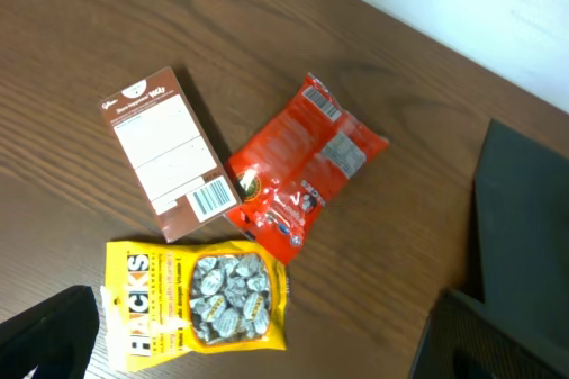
Actual length of the yellow packet at (195, 296), please. No need to be exact.
Answer:
17 centimeters.
Now find how far the yellow packet at (195, 296) is from the red packet at (295, 165). No need to be exact.
Answer:
15 centimeters.
Not the length, the width: how wide is the yellow packet at (195, 296)? No need to be exact.
Answer:
9 centimeters.
For this image, determine the depth of the yellow packet at (195, 296). No need to be exact.
Answer:
33 centimeters.
How far does the red packet at (295, 165) lie from the point of view of this shot? No need to be exact.
Answer:
35 centimeters.
